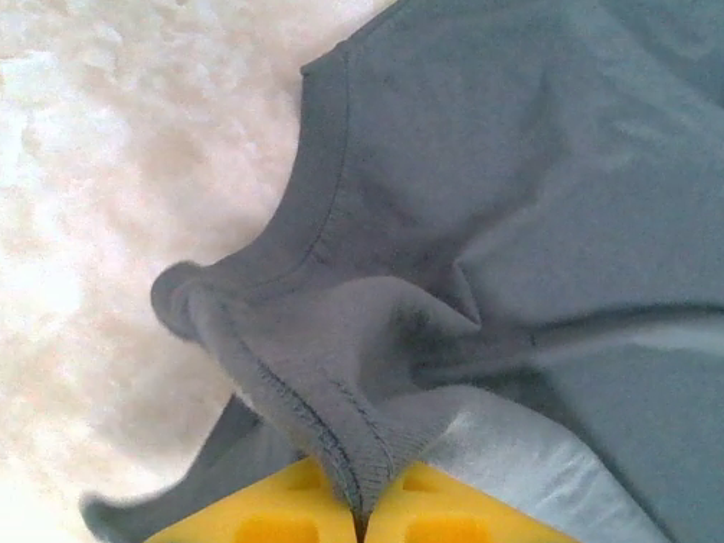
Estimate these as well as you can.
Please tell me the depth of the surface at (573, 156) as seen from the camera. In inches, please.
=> 13.4 inches or so.
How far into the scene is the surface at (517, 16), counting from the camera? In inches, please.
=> 13.3 inches from the camera.
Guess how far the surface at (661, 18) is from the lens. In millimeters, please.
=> 362 millimeters.
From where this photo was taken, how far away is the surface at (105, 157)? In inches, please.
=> That's 10.8 inches.
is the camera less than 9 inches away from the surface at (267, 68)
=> no
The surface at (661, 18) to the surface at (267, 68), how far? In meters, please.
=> 0.255 meters or so.
